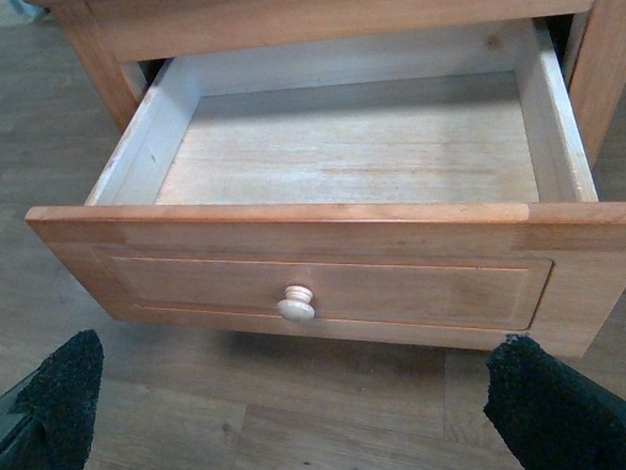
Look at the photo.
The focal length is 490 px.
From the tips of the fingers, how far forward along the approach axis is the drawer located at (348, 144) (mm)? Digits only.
367
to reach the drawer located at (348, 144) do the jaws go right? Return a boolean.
true
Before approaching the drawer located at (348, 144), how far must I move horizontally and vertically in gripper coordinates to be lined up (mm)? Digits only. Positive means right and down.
(84, 86)
